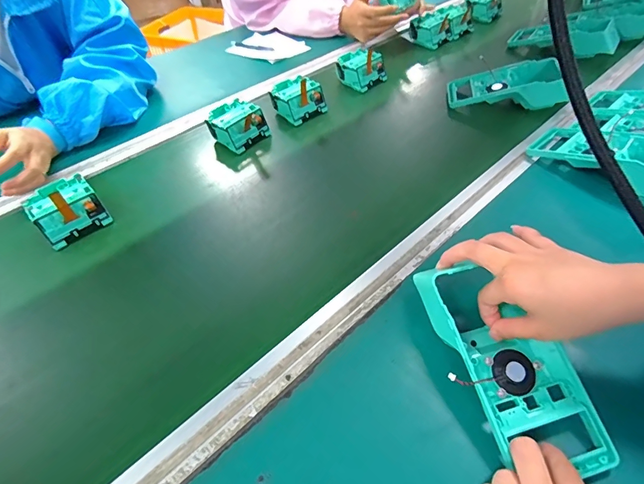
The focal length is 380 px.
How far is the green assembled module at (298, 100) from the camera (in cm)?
65.0
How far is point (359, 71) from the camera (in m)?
0.692
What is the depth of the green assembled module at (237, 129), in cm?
60.2
